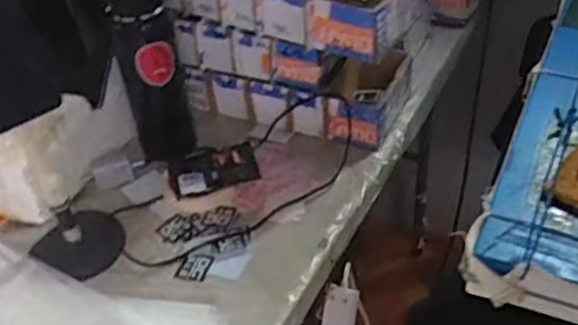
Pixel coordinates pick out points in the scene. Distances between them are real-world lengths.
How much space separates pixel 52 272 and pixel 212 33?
38.4 cm

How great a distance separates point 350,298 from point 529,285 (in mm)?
359

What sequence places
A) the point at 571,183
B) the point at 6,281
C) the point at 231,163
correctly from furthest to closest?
the point at 231,163 > the point at 6,281 > the point at 571,183

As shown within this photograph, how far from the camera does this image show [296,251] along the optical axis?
2.695 feet

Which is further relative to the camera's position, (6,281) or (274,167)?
(274,167)

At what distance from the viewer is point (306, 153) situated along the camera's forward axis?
0.97m

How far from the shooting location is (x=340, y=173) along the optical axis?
936mm

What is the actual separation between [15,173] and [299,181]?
35.2 cm

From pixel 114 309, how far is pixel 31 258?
0.466 ft

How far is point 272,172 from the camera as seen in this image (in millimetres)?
939

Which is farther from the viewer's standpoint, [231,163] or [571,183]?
[231,163]

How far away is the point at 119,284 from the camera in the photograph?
82.7 cm

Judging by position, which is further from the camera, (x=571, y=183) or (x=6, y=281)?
(x=6, y=281)

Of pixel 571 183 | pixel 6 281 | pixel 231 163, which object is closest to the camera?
pixel 571 183

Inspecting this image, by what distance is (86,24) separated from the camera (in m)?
1.08

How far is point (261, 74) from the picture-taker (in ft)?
3.20

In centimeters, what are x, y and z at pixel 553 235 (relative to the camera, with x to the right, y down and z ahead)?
(23.2, 6.4, 56.0)

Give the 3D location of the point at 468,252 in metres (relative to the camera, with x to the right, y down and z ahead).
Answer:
(0.157, 0.079, 0.567)

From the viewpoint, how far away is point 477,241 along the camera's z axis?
22.23 inches

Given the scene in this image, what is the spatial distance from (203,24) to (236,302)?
0.41 metres

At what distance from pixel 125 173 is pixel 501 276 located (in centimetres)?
56.8

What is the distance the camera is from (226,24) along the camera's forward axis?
942mm

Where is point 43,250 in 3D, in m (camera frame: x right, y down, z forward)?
(-0.292, 0.106, 0.847)
